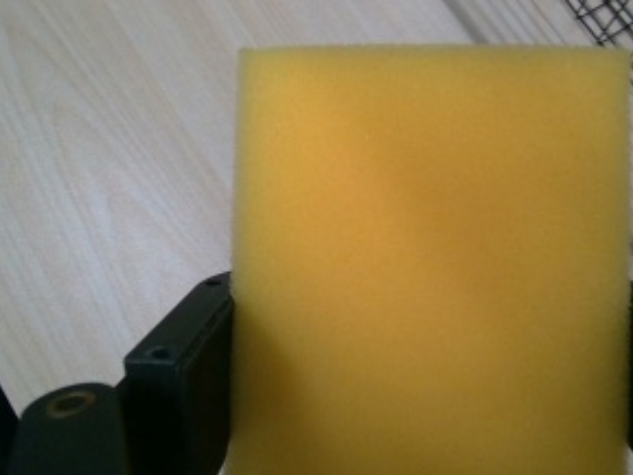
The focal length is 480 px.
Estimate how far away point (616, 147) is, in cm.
7.7
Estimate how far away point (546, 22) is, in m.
0.18
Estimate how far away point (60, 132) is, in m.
0.18
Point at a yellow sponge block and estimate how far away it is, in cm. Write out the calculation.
Pixel: (432, 213)
Opposite edges: (233, 285), (627, 285)
Apparent size = 627 - 233 = 394 px
True size ≈ 6.6 cm
Distance from the camera = focal length · true size / apparent size = 480 · 6.6 / 394 = 8.0 cm
